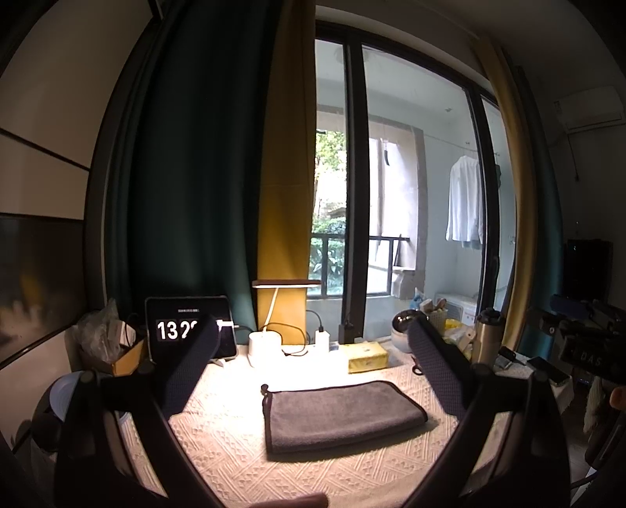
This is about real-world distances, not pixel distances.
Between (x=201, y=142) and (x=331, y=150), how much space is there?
0.540 meters

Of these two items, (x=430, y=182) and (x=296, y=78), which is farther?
(x=430, y=182)

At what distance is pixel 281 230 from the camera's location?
24.91 inches

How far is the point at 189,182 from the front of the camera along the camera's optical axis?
0.584 meters

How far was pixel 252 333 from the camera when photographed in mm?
649

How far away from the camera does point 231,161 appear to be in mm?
575

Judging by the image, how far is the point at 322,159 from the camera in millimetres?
928

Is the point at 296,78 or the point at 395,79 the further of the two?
the point at 395,79

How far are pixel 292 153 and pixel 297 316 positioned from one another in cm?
45.9

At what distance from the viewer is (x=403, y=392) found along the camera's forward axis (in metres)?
0.462

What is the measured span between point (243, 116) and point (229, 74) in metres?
0.173

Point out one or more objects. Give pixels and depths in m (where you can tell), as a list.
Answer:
- grey towel [340,414]: 0.393 m
- cream patterned tablecloth [234,461]

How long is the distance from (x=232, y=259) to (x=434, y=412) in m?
0.626

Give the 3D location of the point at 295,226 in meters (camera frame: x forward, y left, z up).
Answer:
(0.637, 0.042, 0.070)

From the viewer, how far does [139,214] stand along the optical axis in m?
0.552

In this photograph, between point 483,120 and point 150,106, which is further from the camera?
point 483,120

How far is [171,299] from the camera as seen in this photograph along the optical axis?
57.1 centimetres

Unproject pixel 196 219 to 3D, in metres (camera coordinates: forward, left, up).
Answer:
(0.607, 0.315, 0.093)
